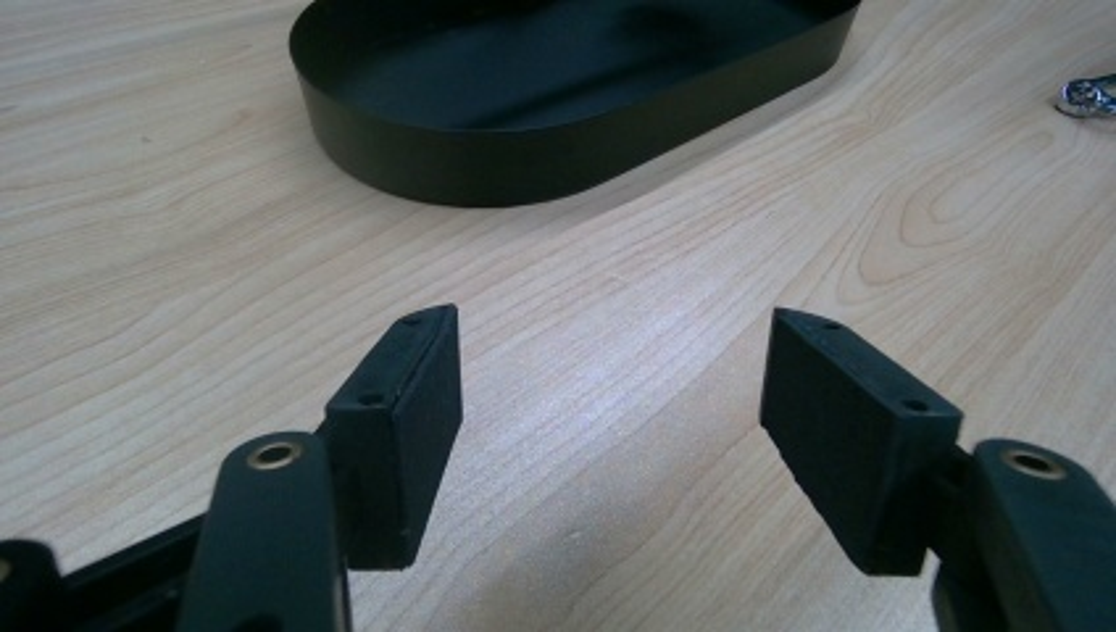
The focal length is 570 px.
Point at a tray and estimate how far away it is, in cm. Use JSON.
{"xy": [501, 159], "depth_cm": 19.2}
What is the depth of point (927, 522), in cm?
6.9
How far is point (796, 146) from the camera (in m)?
0.241
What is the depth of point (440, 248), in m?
0.191
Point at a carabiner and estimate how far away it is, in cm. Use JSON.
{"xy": [1088, 93], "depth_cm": 26.0}
